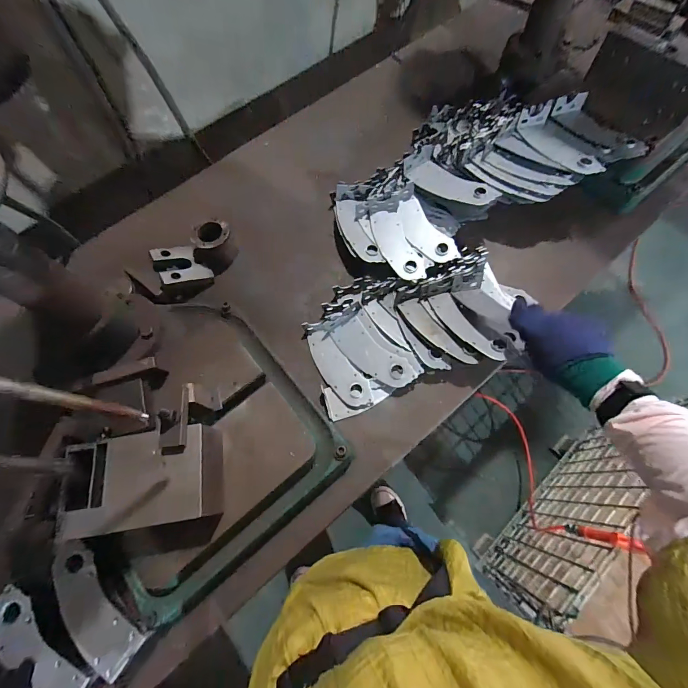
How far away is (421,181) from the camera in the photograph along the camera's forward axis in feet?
2.25

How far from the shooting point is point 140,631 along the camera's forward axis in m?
0.48

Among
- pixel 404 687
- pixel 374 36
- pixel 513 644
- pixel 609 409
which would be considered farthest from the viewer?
pixel 374 36

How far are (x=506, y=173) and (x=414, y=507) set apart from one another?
3.437 ft

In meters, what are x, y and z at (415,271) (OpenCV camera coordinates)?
(0.135, -0.135, 0.660)

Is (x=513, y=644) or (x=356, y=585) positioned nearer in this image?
(x=513, y=644)

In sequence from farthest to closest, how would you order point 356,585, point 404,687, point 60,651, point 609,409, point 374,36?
point 374,36
point 60,651
point 609,409
point 356,585
point 404,687

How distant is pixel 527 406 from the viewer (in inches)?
50.54

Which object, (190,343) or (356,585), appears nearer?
(356,585)

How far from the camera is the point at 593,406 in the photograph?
1.359 feet

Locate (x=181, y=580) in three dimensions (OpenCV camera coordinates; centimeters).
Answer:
(-22.6, 33.1, 50.4)

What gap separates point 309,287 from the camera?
0.72 metres

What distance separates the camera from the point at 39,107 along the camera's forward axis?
881 mm

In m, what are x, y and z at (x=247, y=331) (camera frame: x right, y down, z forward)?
(-0.171, -0.022, 0.636)

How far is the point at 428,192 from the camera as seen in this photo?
69.5cm

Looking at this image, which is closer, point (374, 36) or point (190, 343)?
point (190, 343)

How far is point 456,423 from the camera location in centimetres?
132.6

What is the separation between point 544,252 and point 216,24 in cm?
108.8

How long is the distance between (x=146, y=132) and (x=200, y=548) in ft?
3.73

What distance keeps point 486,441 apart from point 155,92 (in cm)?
151.1

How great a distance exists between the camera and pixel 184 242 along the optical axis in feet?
2.41

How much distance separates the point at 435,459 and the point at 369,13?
157.5 centimetres

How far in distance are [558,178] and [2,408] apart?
1175mm
